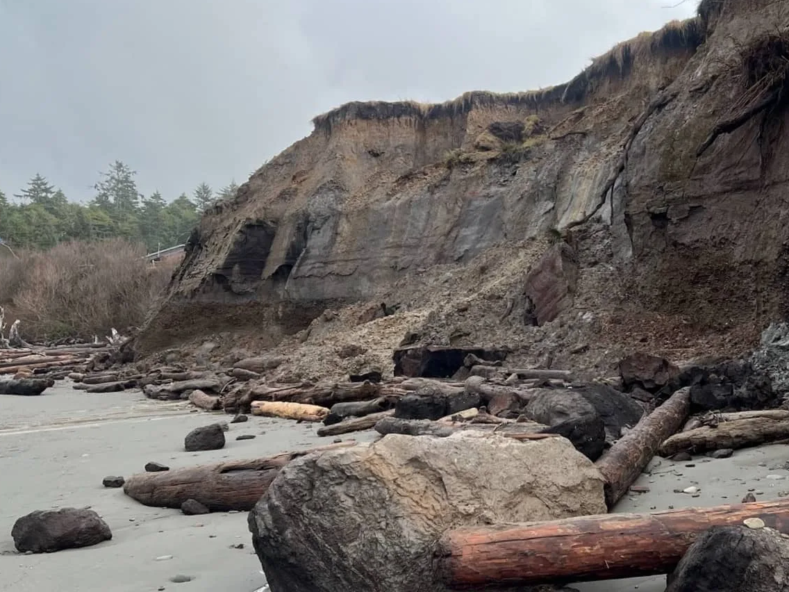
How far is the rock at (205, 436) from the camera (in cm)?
801.6
